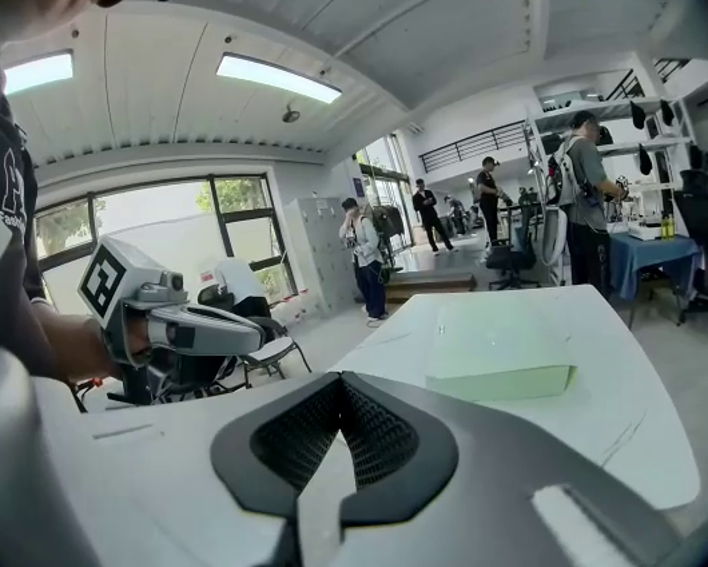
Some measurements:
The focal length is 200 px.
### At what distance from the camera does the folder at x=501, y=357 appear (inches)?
11.9

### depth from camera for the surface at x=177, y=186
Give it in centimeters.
210.8

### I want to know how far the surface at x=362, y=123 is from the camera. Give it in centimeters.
282.3

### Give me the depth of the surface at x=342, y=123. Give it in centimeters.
271.6

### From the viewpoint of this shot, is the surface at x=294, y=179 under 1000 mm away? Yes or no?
No

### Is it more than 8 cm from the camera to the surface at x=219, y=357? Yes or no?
Yes

